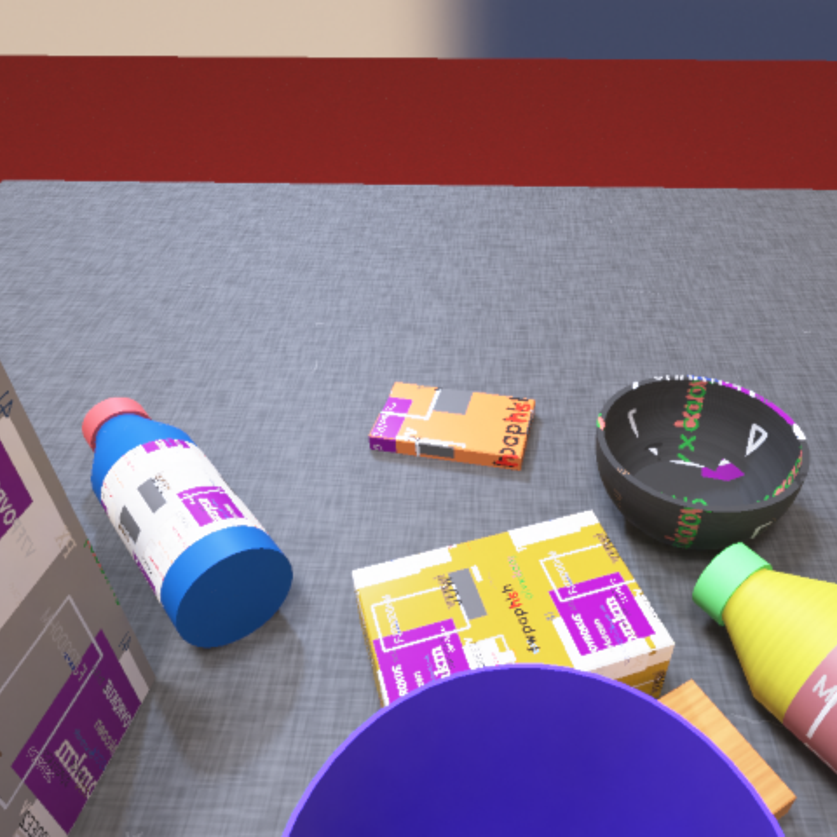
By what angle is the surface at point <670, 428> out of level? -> About 63 deg.
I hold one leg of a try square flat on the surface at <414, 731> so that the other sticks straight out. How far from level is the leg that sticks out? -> About 0 deg.
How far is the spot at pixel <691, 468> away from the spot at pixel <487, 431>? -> About 104 millimetres.
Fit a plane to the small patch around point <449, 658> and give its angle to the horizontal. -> About 0 deg.
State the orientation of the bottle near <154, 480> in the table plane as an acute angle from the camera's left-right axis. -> About 54 deg.
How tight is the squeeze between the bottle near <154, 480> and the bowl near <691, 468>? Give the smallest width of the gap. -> About 137 millimetres.
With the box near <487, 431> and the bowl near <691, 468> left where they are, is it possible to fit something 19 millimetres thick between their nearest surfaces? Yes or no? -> Yes.
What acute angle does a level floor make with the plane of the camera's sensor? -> About 51 deg.
